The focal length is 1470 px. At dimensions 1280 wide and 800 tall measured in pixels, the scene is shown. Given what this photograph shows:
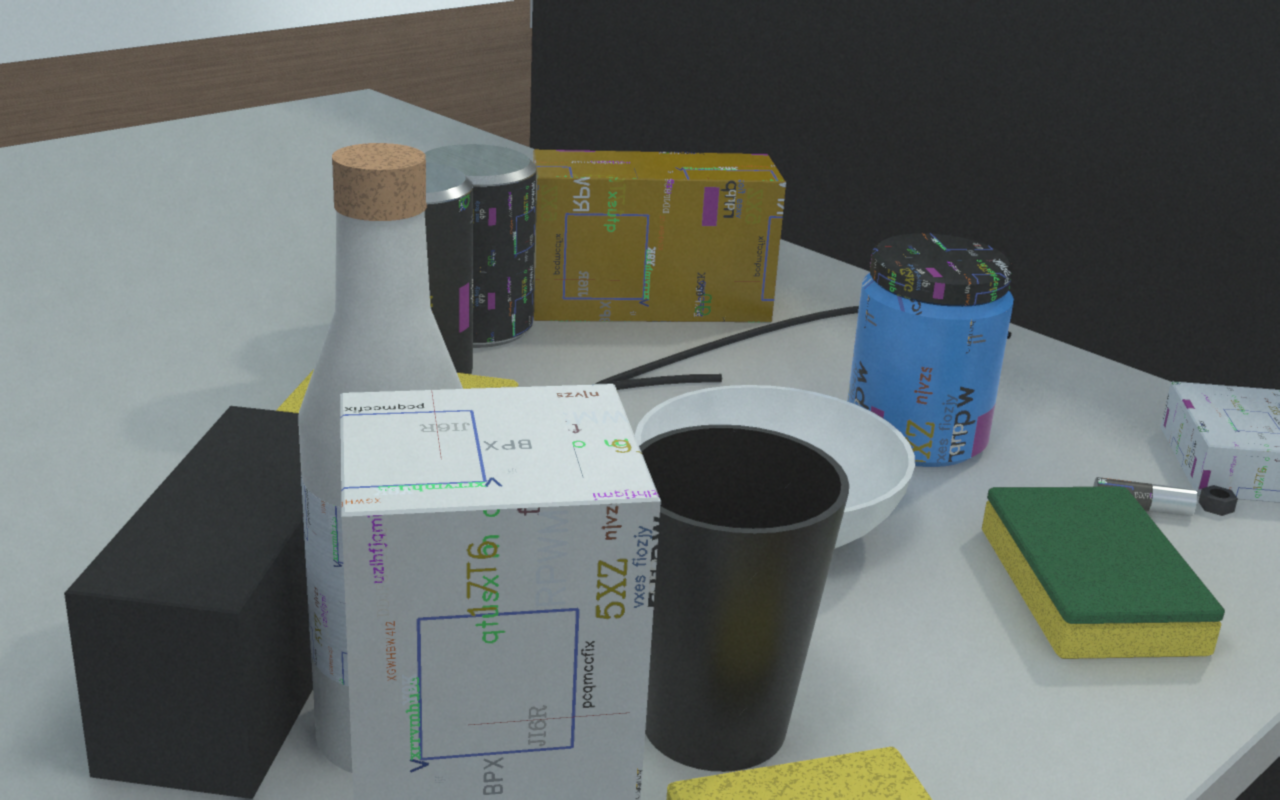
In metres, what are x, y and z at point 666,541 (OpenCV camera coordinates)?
(0.009, 0.050, 0.518)

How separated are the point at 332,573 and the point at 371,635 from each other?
0.470ft

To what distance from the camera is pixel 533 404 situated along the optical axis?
42.2 cm

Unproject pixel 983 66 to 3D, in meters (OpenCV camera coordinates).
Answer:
(0.282, -0.273, 1.207)

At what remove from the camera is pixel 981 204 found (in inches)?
49.00

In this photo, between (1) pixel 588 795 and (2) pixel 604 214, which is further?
(2) pixel 604 214

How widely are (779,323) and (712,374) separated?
0.098m

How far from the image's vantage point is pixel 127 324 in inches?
36.00

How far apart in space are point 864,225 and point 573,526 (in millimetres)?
1009

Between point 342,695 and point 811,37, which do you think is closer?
point 342,695

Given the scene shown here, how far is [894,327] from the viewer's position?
76.7cm

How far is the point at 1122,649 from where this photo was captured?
642mm

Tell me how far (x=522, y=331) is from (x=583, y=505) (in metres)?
0.554

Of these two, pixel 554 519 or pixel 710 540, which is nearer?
pixel 554 519

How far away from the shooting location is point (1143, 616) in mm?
635

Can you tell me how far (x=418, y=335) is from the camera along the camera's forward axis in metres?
0.493

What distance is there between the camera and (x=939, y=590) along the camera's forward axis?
27.08 inches
